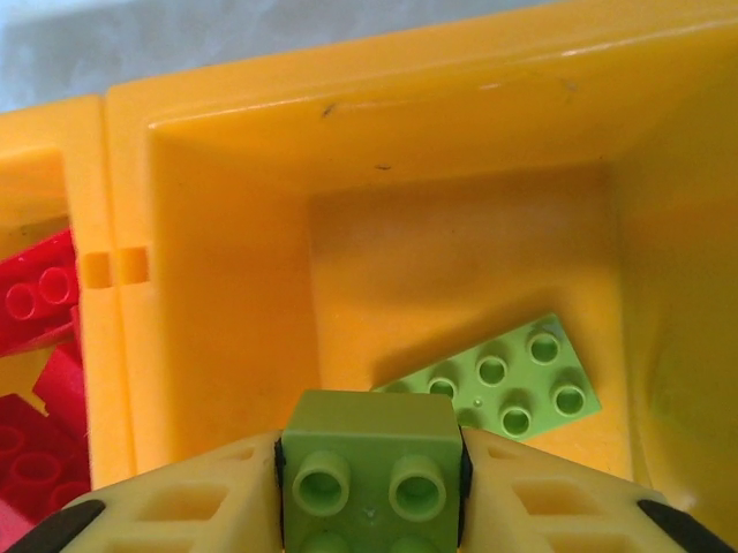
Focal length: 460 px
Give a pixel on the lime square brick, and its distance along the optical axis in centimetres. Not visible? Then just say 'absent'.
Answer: <371, 460>, 7.7 centimeters
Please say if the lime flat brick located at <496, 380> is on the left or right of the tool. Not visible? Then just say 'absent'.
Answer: Right
